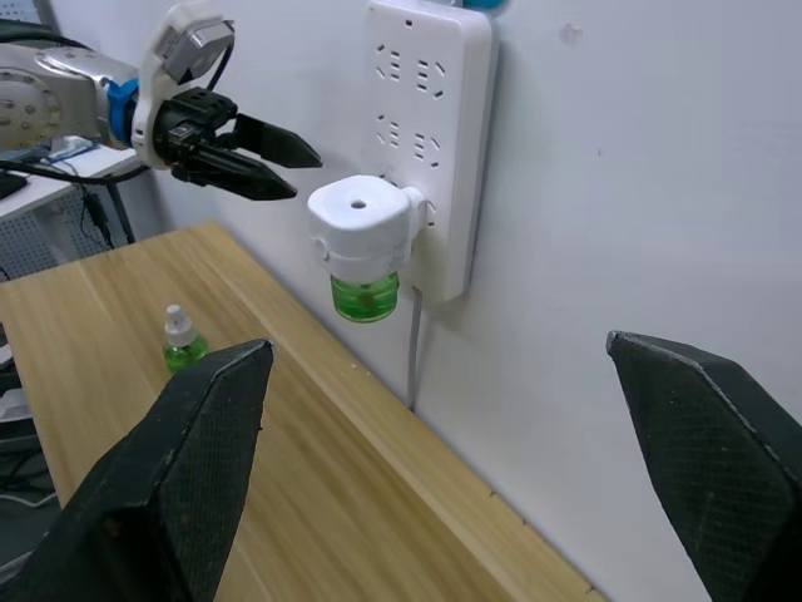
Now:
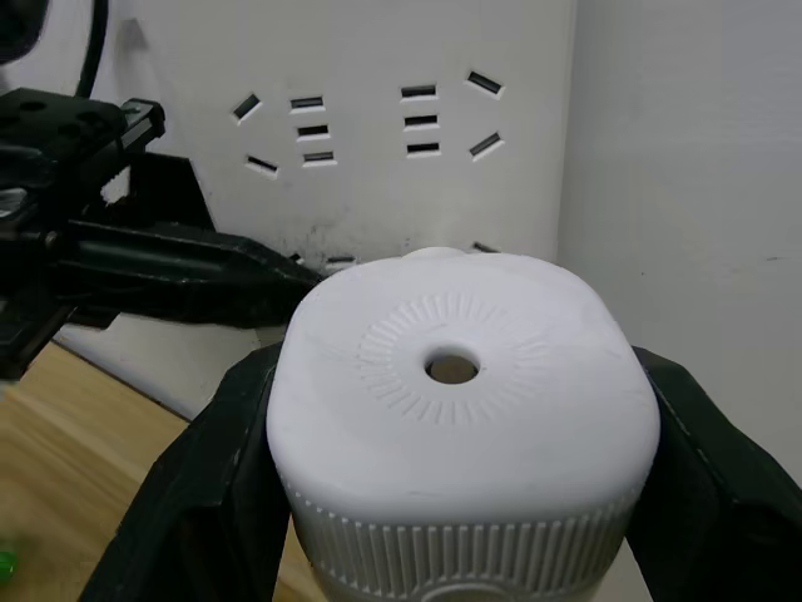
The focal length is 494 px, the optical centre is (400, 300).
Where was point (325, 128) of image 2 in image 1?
[397, 125]
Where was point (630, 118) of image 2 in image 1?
[559, 144]
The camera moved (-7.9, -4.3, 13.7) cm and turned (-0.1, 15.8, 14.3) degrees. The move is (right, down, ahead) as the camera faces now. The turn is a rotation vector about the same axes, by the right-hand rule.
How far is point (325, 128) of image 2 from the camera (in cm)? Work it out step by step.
Same point in image 1: (397, 125)
Lens distortion: small
Without the rotation = (397, 125) rotated by (0.1, -15.8, -14.3) degrees = (212, 139)
Shift in x = 212 - 325 = -113 px
Pixels from centre = 212 - 400 = -188 px
Depth = (focal length * move right - pixels from centre * move ahead) / shift = (494 * (-7.9) - (-188) * 13.7) / (-113) = (-3902.6 - (-2575.6)) / (-113) = -1327 / (-113) = 11.7 cm
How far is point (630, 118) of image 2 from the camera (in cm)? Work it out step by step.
Same point in image 1: (559, 144)
Lens distortion: small
Without the rotation = (559, 144) rotated by (0.1, -15.8, -14.3) degrees = (378, 132)
Shift in x = 378 - 630 = -252 px
Pixels from centre = 378 - 400 = -22 px
Depth = (focal length * move right - pixels from centre * move ahead) / shift = (494 * (-7.9) - (-22) * 13.7) / (-252) = (-3902.6 - (-301.4)) / (-252) = -3601.2 / (-252) = 14.3 cm
